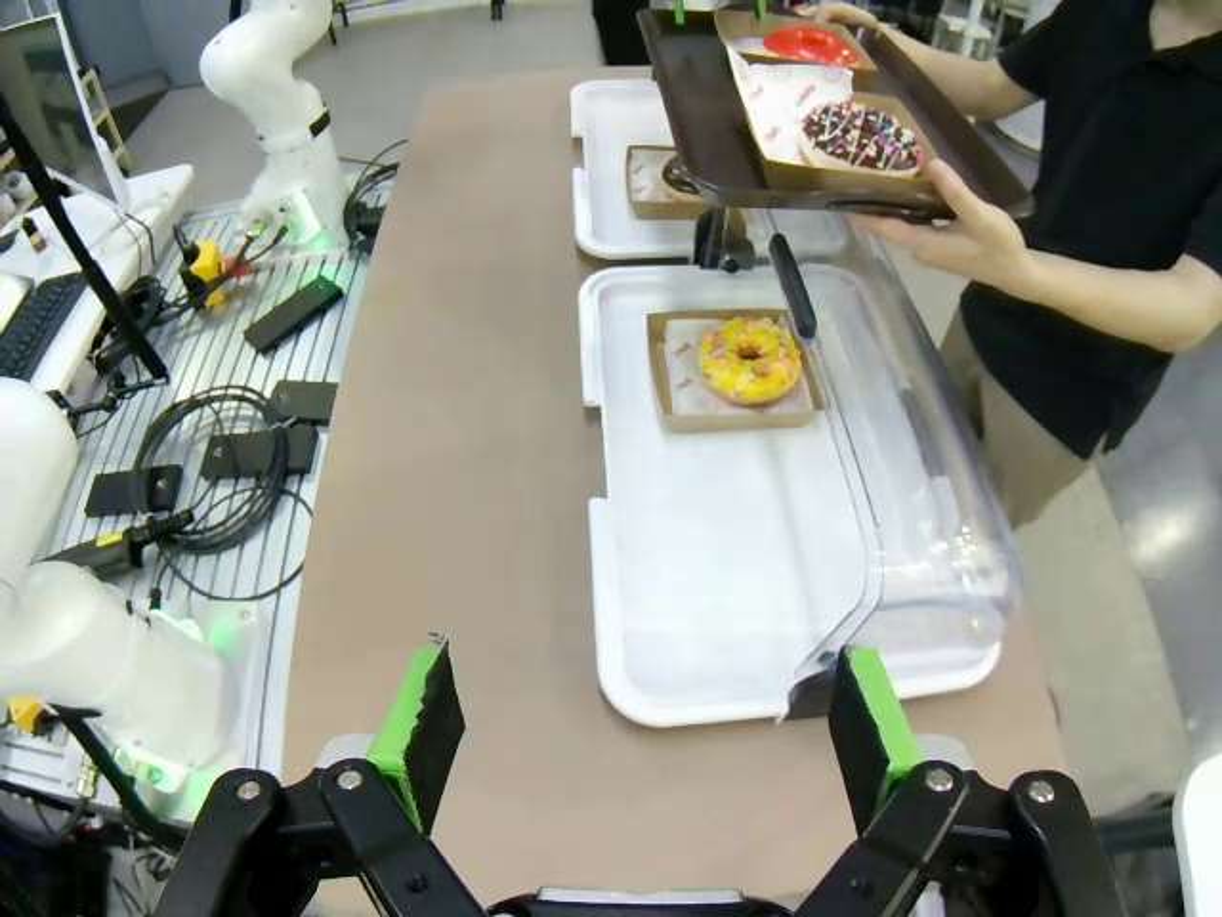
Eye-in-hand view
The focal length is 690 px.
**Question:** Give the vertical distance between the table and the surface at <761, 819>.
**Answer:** It's 0.0 centimeters up.

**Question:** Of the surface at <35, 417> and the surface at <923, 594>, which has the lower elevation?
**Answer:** The surface at <923, 594> is lower.

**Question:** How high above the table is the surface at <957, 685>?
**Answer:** It's 2.0 centimeters up.

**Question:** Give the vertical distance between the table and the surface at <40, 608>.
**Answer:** Its height is 11.5 centimeters.

